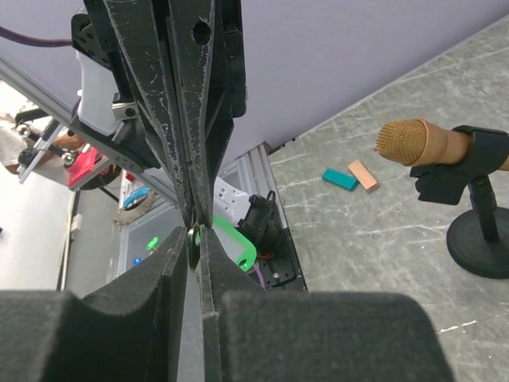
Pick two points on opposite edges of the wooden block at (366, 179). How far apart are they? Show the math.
Real size ≈ 7.5 cm
Endpoints: (352, 162), (375, 190)
Size in pixels = √((375 − 352)² + (190 − 162)²) = 36 px
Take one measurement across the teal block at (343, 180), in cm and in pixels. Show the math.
Real size ≈ 7.4 cm
Endpoints: (324, 172), (356, 186)
Size in pixels = √((356 − 324)² + (186 − 172)²) = 35 px
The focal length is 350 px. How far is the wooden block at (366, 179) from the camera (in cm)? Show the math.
Depth = focal length × real size / size in pixels = 350 × 7.5 / 36 = 72.9 cm
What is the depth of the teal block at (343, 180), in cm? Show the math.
Depth = focal length × real size / size in pixels = 350 × 7.4 / 35 = 74.0 cm
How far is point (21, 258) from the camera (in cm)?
262.4
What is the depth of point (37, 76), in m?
0.72
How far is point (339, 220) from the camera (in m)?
0.68
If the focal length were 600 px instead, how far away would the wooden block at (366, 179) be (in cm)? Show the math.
Depth = focal length × real size / size in pixels = 600 × 7.5 / 36 = 125.0 cm
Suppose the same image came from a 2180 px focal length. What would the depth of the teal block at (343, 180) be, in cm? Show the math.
Depth = focal length × real size / size in pixels = 2180 × 7.4 / 35 = 460.9 cm
